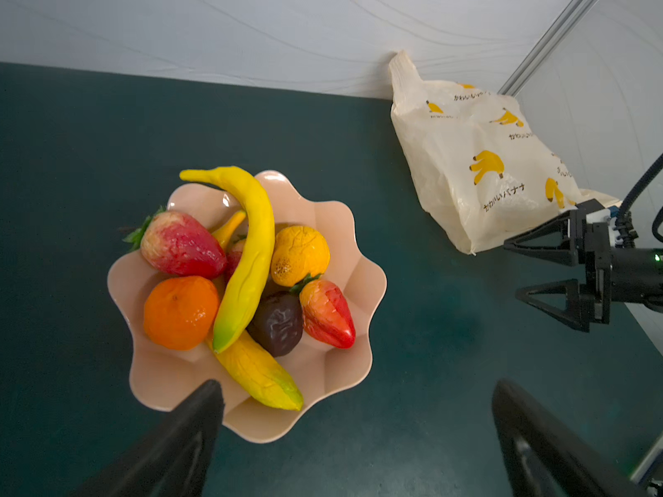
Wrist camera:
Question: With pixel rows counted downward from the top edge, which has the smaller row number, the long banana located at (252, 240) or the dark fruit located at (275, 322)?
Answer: the long banana

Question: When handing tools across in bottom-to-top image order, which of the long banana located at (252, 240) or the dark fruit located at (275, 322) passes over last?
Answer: the long banana

